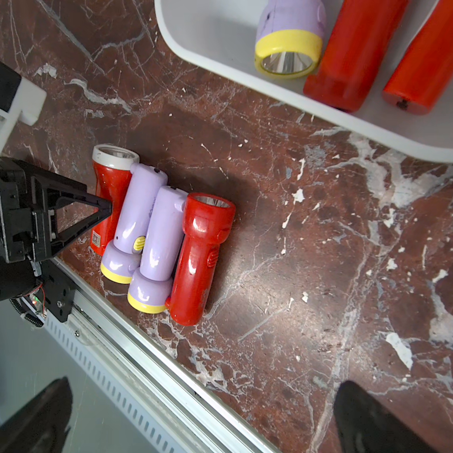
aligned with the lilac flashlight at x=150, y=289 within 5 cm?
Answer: No.
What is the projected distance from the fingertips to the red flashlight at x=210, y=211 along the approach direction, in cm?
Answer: Roughly 14.4 cm.
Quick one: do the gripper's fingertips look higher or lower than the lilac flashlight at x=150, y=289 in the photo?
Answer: Lower.
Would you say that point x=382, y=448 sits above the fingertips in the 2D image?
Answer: No.
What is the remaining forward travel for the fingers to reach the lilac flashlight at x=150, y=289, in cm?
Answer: Roughly 15.8 cm.
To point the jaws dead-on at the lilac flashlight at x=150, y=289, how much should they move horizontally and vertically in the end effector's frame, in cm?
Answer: Left by 5.2 cm, down by 7.6 cm.
